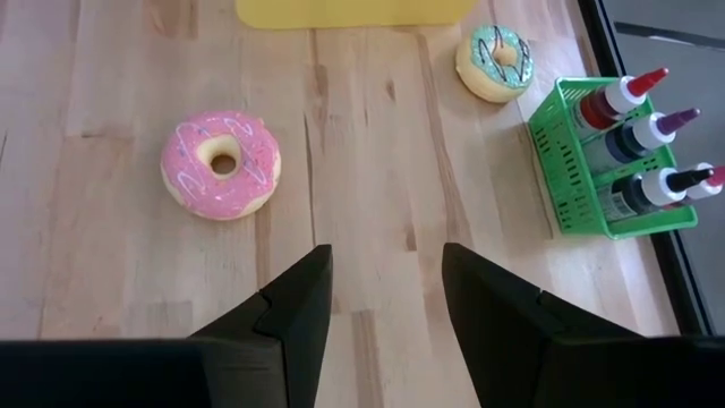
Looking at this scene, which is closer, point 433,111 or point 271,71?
point 271,71

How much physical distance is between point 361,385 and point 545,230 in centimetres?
22.3

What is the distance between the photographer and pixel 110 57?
0.941 ft

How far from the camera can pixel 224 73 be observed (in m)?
0.31

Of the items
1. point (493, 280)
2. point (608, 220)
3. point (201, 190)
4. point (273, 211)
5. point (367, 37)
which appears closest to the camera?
point (493, 280)

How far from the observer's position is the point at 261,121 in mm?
282

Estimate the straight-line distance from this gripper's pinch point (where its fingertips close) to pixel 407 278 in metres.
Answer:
0.20

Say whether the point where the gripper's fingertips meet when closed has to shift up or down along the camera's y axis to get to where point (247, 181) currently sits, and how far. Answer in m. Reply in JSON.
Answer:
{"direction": "up", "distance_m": 0.032}

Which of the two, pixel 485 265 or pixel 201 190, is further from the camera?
pixel 201 190

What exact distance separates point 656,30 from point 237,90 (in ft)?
8.17

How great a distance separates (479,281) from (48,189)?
29.6cm

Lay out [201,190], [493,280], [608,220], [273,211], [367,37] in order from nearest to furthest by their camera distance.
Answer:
[493,280]
[201,190]
[273,211]
[608,220]
[367,37]

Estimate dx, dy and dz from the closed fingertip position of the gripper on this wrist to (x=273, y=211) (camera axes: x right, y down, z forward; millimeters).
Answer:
(-78, -10, 178)

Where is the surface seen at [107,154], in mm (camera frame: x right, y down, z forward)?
(-185, -34, 267)

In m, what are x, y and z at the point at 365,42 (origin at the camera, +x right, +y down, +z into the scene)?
(0.005, -0.154, 0.358)

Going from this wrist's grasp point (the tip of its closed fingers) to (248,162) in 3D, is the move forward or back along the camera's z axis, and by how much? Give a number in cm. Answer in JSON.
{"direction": "forward", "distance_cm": 15.5}

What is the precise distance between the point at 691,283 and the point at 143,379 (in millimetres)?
487

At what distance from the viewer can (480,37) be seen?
360 millimetres

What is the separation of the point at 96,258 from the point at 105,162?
2.75 inches

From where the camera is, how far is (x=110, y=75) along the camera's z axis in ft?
0.93

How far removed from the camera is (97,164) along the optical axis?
0.26m

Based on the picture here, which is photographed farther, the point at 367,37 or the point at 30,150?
the point at 367,37

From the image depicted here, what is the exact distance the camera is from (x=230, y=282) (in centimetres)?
26.5

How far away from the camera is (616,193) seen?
0.988 feet

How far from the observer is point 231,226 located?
27.6 centimetres

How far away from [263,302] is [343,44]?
0.33 metres

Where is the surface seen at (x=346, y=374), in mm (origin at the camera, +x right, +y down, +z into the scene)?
(-10, 127, 268)
